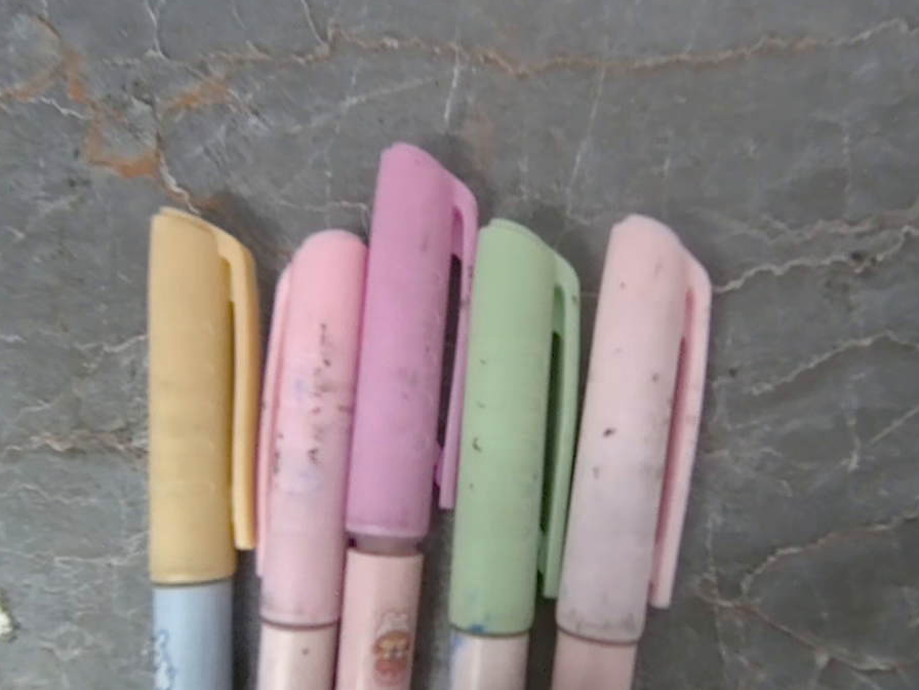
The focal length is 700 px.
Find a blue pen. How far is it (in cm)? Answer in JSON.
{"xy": [204, 351], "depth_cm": 11.3}
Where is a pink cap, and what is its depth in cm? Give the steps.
Location: (648, 339)
Edge pixels: (580, 423), (696, 438)
Apparent size = √((696 - 580)² + (438 - 423)²) = 117 px
Physical size ≈ 1.8 cm
Distance = focal length × physical size / apparent size = 700 × 1.8 / 117 = 10.8 cm
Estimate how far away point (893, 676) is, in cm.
10.4
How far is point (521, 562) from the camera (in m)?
0.105
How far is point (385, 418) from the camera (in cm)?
10.8
